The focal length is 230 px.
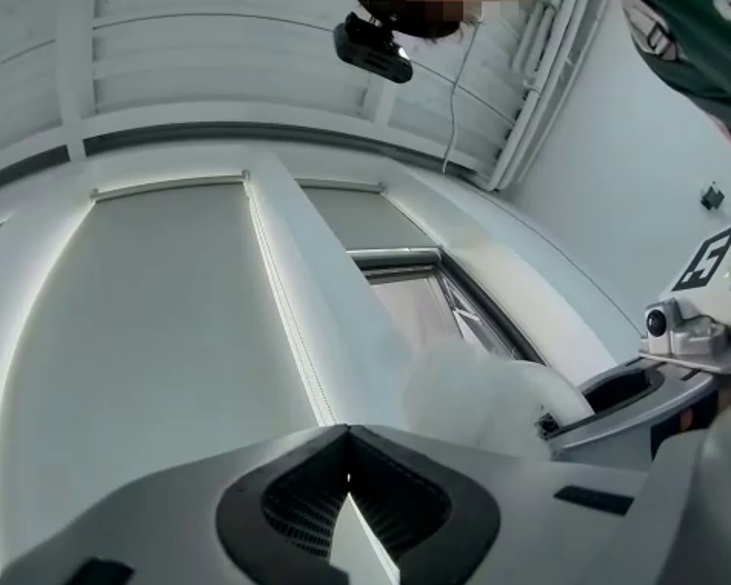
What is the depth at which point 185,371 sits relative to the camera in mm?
363

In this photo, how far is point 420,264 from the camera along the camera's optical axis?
43.33 inches

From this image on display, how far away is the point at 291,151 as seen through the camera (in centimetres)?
109.6

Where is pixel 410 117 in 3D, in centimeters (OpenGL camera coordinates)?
(34.5, 129.3, -152.6)

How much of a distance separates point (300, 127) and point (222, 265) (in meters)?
1.092

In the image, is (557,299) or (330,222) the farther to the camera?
(330,222)

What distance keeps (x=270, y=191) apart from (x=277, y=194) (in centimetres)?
4.9

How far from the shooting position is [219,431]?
0.310 meters

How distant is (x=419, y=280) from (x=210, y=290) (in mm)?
957

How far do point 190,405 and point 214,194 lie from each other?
3.091ft

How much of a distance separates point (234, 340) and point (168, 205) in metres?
0.781

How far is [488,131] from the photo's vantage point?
187.9 cm

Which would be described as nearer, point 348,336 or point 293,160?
point 348,336

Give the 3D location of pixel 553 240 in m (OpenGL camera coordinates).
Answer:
(1.276, 0.372, -1.369)

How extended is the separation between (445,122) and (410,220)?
1135 mm

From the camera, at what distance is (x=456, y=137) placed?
179.9 cm

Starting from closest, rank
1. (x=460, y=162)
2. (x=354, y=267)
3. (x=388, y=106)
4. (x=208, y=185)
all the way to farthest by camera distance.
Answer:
(x=354, y=267)
(x=208, y=185)
(x=388, y=106)
(x=460, y=162)

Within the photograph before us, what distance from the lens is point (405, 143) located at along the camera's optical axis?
1474 mm

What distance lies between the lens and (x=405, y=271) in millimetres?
1081

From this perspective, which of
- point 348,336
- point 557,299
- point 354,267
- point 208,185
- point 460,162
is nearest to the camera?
point 348,336

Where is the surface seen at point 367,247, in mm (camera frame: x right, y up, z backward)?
(7, 185, -943)

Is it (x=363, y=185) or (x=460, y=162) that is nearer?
(x=363, y=185)

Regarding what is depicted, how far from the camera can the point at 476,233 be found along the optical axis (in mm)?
990
